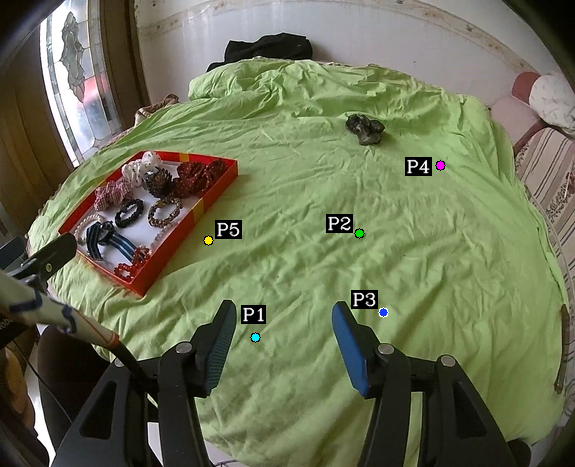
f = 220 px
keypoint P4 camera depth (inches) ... 16
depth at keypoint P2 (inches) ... 11
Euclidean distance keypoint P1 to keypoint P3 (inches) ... 5
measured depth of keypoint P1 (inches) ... 8
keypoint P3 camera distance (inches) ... 8
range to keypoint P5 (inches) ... 11
